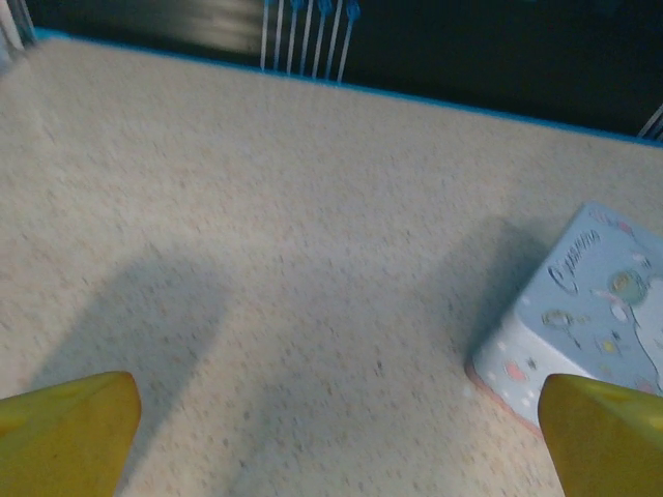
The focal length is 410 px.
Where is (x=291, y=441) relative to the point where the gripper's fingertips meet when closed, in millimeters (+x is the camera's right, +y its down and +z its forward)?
(-24, 80, 147)

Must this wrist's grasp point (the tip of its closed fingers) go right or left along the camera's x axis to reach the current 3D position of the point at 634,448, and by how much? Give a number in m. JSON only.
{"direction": "right", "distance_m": 0.048}

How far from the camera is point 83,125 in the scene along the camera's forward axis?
1.340 ft

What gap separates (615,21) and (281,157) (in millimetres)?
512

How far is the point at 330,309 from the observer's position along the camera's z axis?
0.31 metres

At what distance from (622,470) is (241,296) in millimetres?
261

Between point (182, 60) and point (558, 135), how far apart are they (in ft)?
1.78

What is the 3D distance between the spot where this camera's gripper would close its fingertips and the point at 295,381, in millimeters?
182

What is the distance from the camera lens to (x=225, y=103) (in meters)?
0.48

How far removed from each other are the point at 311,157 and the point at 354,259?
14.6 centimetres

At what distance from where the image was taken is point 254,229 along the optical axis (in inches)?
13.83

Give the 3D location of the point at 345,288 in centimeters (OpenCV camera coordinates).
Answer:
(1.4, 3.2, 32.5)

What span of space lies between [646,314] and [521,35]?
470 millimetres

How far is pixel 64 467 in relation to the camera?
0.07 m

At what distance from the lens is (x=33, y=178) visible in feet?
1.14

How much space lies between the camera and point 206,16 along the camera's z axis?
0.54m

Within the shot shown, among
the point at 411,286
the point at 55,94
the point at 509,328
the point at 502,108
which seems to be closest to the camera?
the point at 509,328

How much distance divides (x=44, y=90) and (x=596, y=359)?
55.9 centimetres

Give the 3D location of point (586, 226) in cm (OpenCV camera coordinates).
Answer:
(19.8, -1.7, 30.9)

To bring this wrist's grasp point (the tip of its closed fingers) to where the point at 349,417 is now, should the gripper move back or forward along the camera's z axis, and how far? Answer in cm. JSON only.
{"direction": "forward", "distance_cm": 16.2}

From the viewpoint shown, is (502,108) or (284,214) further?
(502,108)

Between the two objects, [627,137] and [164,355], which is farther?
[627,137]

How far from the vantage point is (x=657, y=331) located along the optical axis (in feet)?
0.81

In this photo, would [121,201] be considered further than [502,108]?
No

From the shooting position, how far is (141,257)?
311mm

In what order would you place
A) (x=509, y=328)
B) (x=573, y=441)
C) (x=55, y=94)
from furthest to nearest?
(x=55, y=94), (x=509, y=328), (x=573, y=441)

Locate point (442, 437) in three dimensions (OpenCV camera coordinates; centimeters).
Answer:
(7.3, 12.0, 25.7)
